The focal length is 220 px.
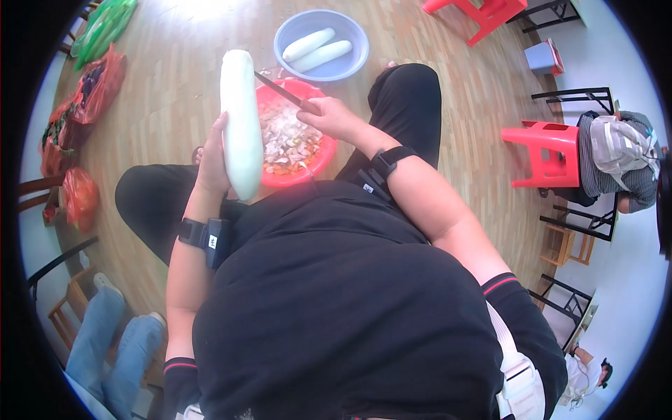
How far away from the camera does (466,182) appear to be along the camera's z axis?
2.948 feet

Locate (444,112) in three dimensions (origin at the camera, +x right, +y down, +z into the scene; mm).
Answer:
(426, -410, 811)

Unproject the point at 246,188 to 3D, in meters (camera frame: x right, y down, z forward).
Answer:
(-0.149, -0.026, 0.293)

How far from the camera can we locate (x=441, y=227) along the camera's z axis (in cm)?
27.4

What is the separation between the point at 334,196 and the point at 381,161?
84mm

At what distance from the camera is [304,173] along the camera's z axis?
647 mm

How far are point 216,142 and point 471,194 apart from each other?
103.2cm

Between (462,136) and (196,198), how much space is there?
1010 millimetres

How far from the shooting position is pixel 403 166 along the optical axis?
0.949ft

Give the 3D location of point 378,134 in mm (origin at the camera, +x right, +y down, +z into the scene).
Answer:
(46, -105, 305)

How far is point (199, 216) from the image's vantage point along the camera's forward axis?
24.9 centimetres

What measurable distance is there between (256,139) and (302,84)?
1.298ft

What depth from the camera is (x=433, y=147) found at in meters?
0.36

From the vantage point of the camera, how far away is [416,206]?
28.7 cm

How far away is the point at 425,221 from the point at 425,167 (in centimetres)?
7.4

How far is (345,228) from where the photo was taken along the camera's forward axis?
0.738 feet

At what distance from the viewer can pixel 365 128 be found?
0.31m
